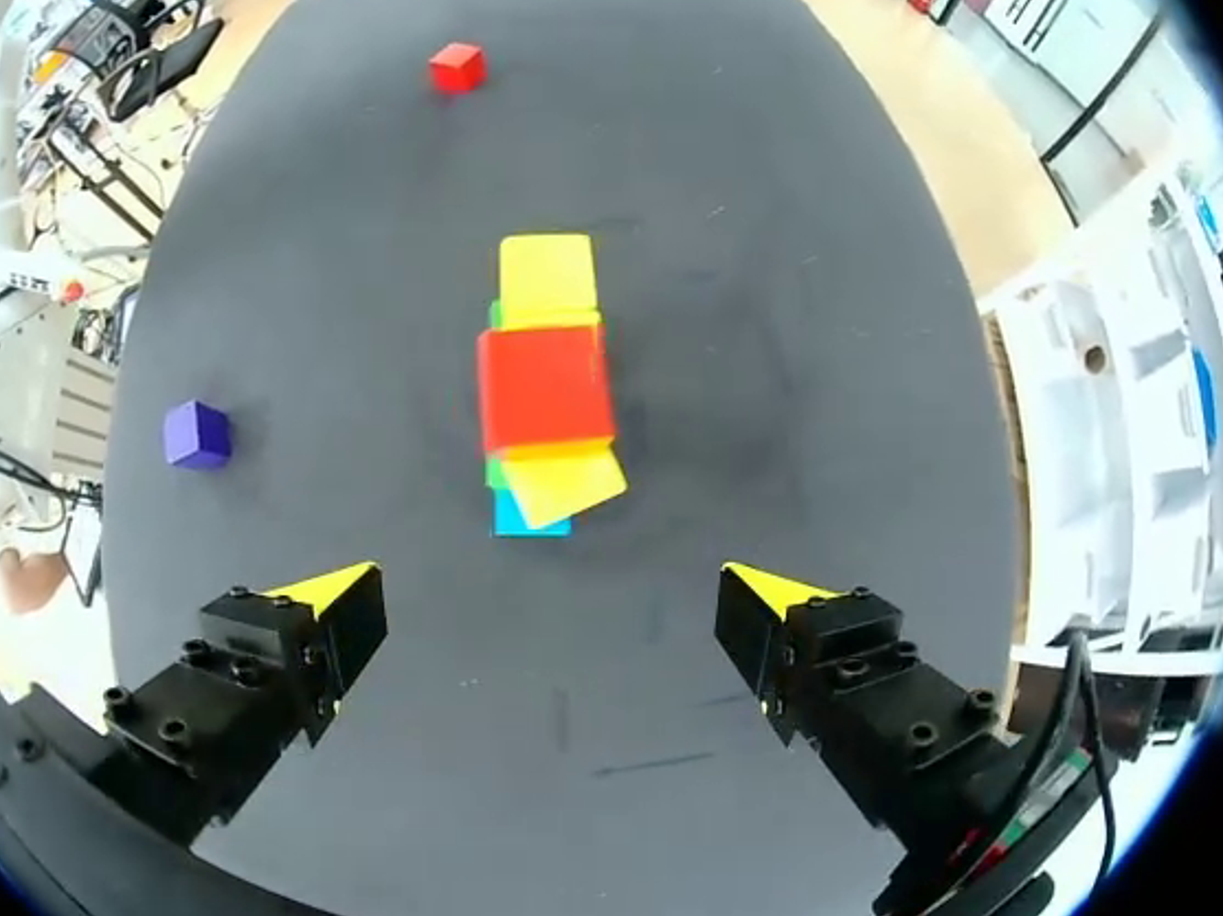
<question>need width of the red cube at column 547, row 387
Use inches.</question>
<answer>The estimated width of the red cube at column 547, row 387 is 1.2 inches.</answer>
<question>How far away does the red cube at column 547, row 387 sit from the point where this was shot? Use inches.</question>
<answer>The camera is separated from the red cube at column 547, row 387 by 4.3 inches.</answer>
